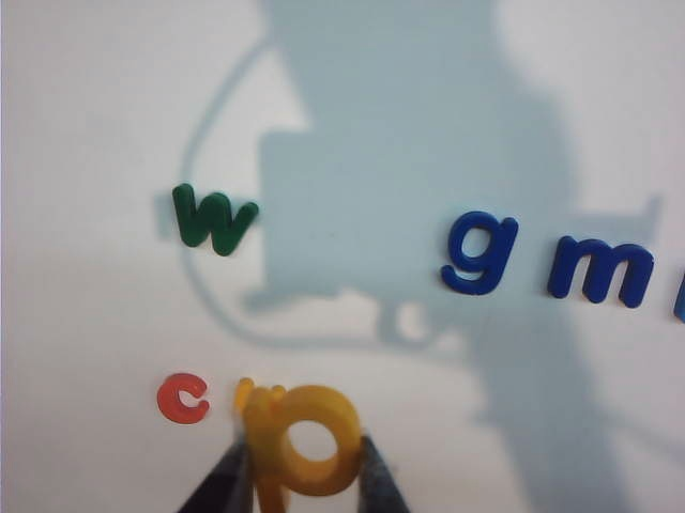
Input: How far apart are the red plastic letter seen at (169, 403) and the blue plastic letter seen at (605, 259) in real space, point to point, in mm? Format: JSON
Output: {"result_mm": 193}
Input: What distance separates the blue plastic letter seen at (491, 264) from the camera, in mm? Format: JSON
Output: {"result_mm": 183}
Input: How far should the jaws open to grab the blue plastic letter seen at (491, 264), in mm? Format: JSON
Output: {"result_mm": 22}
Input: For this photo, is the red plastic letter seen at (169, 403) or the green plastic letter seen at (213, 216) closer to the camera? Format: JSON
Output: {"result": "green plastic letter"}
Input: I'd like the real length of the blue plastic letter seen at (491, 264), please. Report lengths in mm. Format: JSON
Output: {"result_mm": 32}
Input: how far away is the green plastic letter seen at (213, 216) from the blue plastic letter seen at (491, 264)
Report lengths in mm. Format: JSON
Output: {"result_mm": 108}
